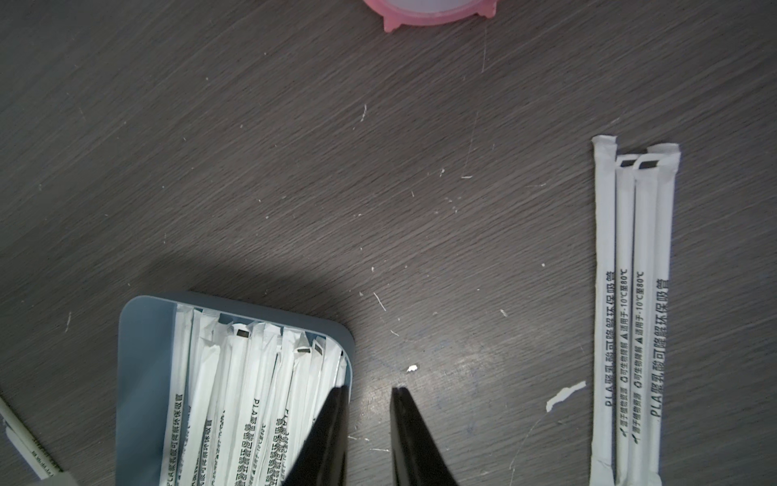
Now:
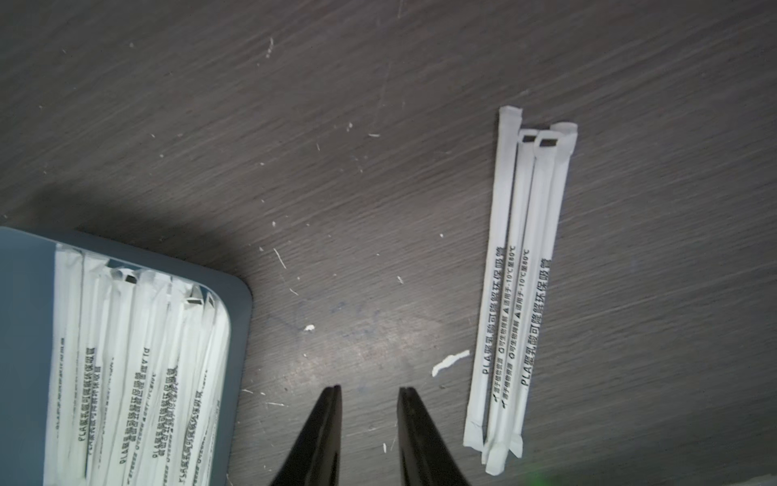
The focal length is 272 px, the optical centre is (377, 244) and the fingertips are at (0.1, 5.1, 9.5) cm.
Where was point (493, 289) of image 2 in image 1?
[607, 315]
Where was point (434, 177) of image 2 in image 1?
[530, 209]
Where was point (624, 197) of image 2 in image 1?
[739, 209]
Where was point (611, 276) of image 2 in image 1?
[739, 291]
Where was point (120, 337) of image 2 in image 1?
[231, 390]
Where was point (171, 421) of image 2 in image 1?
[280, 473]
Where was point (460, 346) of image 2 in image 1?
[575, 378]
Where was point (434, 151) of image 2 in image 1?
[528, 185]
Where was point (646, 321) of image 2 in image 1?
out of view
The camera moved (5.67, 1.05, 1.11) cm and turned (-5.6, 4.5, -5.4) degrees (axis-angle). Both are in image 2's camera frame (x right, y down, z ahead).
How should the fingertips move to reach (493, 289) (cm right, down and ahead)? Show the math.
Match in image 1: (607, 315)
Lens distortion: small
Corrected for the turn = (607, 315) rotated by (5.6, -4.5, 5.4) degrees = (562, 303)
Shift in x = 562 - 493 = 69 px
Pixels from centre = 562 - 377 = 185 px
Depth = (focal length * move right - pixels from centre * move ahead) / shift = (272 * 5.67 - 185 * 1.11) / 69 = (1542.24 - 205.35) / 69 = 1336.89 / 69 = 19.4 cm
Right of the camera: about 8.2 cm
Down from the camera: about 3.0 cm
Offset = (right, down, depth) - fingertips = (8.2, 3.0, 19.4) - (0.1, 5.1, 9.5) = (8.1, -2.1, 9.9) cm
Is that point where the fingertips would close? no
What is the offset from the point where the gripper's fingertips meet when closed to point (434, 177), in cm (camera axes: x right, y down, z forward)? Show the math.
Match in image 1: (530, 209)
Lens distortion: small
Corrected for the turn = (530, 209) rotated by (5.6, -4.5, 5.4) degrees = (509, 197)
Shift in x = 509 - 434 = 75 px
Pixels from centre = 509 - 377 = 132 px
Depth = (focal length * move right - pixels from centre * move ahead) / shift = (272 * 5.67 - 132 * 1.11) / 75 = (1542.24 - 146.52) / 75 = 1395.72 / 75 = 18.6 cm
Right of the camera: about 3.8 cm
Down from the camera: about -4.2 cm
Offset = (right, down, depth) - fingertips = (3.8, -4.2, 18.6) - (0.1, 5.1, 9.5) = (3.7, -9.3, 9.1) cm
Is that point where the fingertips would close? no
